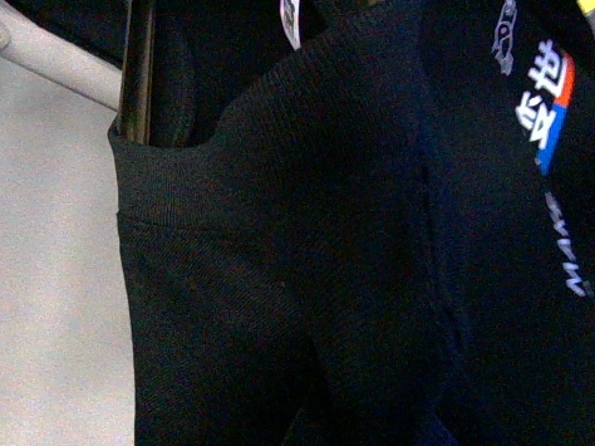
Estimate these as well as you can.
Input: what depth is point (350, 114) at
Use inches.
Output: 3 inches.
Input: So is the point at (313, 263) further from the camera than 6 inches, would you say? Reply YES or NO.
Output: NO.
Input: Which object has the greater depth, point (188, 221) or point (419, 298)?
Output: Point (188, 221).
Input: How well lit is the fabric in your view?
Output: It is dimly lit, with much of the dark fabric lost in shadow.
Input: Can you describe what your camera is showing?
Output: I see a close-up of dark fabric, apparently clothing, against a pale surface on the left, with colourful printed graphics and white lettering on the dark cloth at the right.
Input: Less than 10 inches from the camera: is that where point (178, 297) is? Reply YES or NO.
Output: YES.
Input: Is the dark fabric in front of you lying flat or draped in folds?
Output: It is draped in loose folds.
